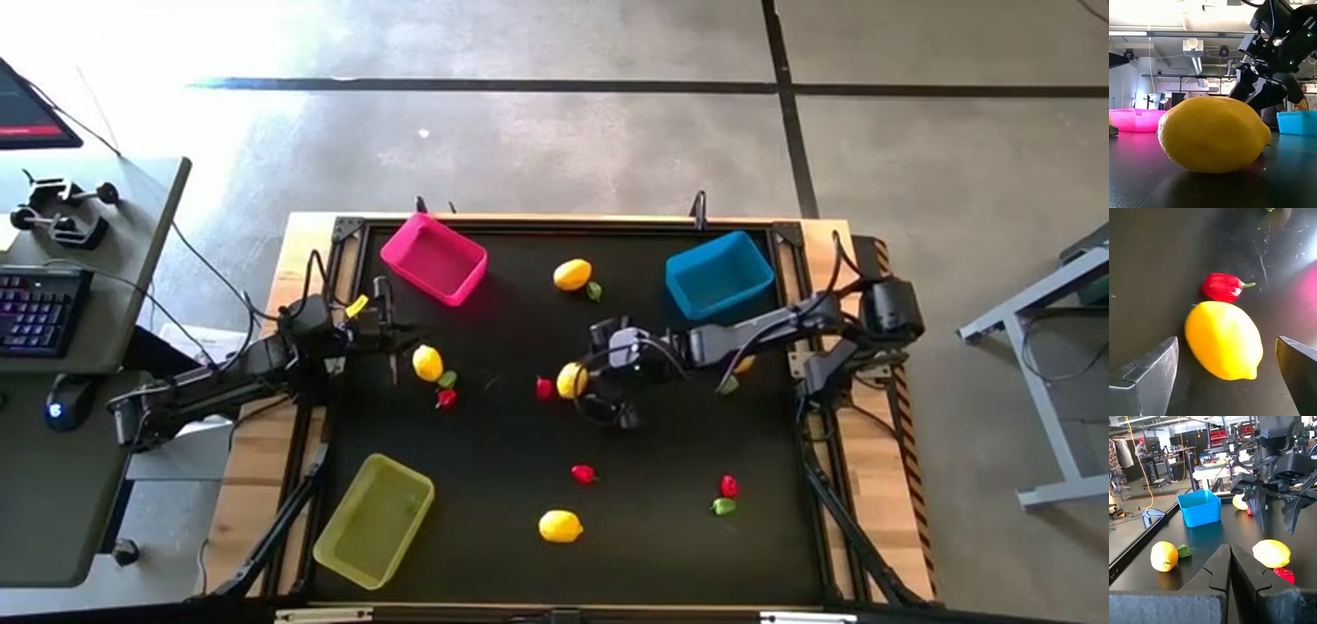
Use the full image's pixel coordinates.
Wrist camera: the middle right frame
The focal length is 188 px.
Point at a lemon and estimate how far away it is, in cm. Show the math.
Location: (1224, 341)
Edge pixels: (1223, 302), (1223, 379)
Apparent span = 379 - 302 = 77 px
Actual span ≈ 5.9 cm
Depth = focal length · actual span / apparent span = 188 · 5.9 / 77 = 14.4 cm
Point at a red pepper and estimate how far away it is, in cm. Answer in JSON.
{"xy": [1222, 286], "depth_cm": 17.7}
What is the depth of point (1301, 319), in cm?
23.3
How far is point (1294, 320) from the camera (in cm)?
22.7
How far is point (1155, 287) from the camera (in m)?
0.17
